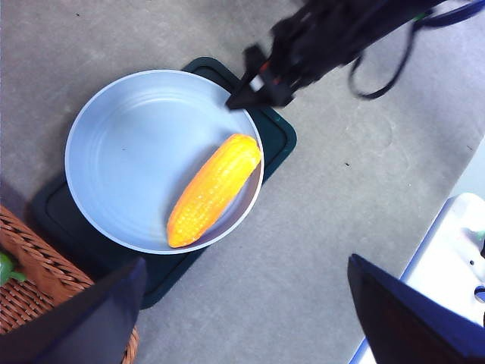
If someone accidentally deleted half the image and the green pepper located at x=7, y=273 survived, which half went, left or right?
=> right
With col = int(2 * x / width), which index would the basket located at x=54, y=280 get, column 1 or column 0?
=> column 0
To guide a person at the camera from the corn located at x=221, y=177 to the green pepper located at x=7, y=273, do I say go right or left?
=> left
